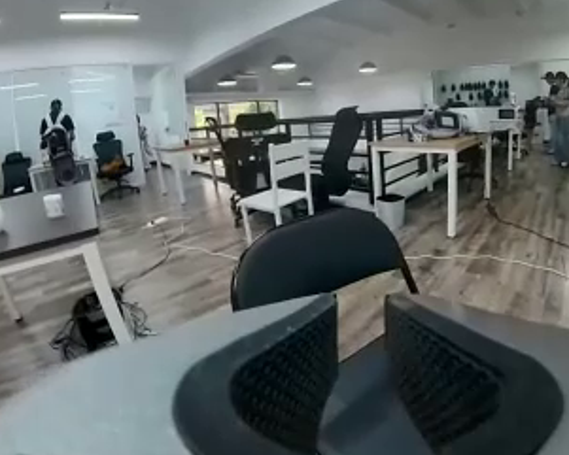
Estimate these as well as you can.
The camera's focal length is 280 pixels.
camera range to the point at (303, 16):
2.63m.
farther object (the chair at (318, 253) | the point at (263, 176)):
The point at (263, 176).
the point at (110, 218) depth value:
3.74m.
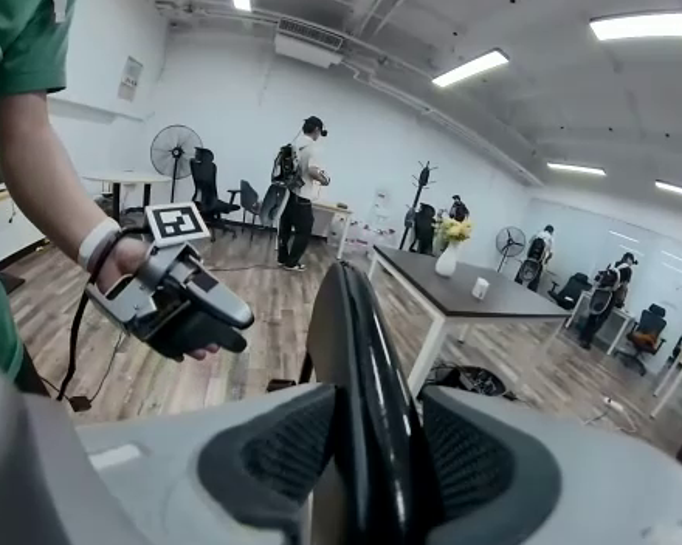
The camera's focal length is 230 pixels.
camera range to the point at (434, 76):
2.72m.
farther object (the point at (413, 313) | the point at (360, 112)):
The point at (360, 112).
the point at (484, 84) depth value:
3.08m.
